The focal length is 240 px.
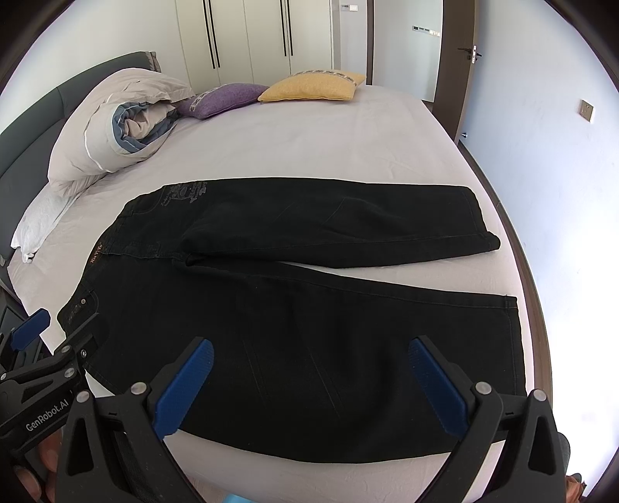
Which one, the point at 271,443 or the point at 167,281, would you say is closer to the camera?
the point at 271,443

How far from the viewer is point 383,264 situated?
28.3cm

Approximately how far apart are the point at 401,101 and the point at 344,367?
110.8cm

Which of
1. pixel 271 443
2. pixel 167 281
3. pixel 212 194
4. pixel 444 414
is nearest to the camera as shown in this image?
pixel 444 414

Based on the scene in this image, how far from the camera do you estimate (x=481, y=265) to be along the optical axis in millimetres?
286

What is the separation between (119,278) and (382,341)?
404 millimetres

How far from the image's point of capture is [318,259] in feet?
0.94

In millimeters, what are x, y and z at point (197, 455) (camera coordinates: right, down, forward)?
(-118, 209, 178)

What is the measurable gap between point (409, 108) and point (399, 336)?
93.9cm

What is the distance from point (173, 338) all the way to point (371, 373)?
0.22 meters

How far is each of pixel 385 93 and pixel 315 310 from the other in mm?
1173

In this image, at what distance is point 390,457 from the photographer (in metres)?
0.15

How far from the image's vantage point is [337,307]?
0.25 metres

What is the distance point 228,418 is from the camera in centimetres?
18.7

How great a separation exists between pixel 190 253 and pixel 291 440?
268mm

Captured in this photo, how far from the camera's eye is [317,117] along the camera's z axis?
2.207 ft

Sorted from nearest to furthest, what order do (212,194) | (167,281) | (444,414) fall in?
1. (444,414)
2. (167,281)
3. (212,194)

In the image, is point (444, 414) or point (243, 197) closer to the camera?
point (444, 414)

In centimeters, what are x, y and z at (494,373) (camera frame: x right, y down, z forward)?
(20.7, 11.8, 17.6)

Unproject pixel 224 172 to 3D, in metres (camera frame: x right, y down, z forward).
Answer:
(-0.185, -0.216, 0.496)

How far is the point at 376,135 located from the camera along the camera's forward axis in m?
0.56

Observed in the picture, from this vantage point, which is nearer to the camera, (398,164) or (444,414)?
(444,414)

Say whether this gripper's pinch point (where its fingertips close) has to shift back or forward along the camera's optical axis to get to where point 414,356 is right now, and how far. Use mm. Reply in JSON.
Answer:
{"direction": "back", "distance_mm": 30}

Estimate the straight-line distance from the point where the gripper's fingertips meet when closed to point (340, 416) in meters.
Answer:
0.12

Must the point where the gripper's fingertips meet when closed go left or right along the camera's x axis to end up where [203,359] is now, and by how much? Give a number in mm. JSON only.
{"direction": "left", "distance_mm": 48}

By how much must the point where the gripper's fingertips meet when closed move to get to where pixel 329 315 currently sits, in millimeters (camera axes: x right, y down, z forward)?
(25, 15, 117)

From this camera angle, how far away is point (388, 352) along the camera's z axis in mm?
215
